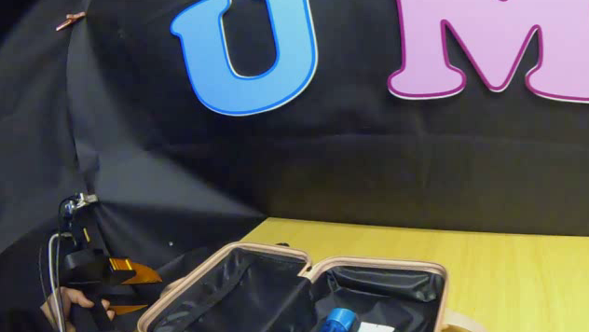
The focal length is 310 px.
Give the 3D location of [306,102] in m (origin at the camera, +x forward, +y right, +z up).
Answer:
(0.512, 0.015, 0.126)

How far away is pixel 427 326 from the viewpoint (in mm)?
310

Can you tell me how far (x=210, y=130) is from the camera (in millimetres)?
624

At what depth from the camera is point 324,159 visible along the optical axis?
0.566 meters

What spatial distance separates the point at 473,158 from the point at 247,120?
1.395 ft

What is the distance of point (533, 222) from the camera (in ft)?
1.381

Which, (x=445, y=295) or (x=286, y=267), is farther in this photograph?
(x=286, y=267)

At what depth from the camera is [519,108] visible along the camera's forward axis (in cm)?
34.4

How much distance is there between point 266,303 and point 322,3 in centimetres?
52.5

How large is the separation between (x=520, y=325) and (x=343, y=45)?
552 millimetres

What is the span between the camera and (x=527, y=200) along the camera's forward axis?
408 mm

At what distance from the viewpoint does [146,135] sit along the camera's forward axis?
709 mm

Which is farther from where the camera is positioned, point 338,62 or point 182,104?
point 182,104

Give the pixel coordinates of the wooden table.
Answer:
(582, 323)

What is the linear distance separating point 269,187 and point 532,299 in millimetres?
585

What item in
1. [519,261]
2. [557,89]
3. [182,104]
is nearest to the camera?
[557,89]

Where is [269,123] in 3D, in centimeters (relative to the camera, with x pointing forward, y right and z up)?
(57.3, -5.1, 9.3)

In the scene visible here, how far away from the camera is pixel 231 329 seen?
0.357 meters

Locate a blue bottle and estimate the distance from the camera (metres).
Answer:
[335, 329], 0.356 metres
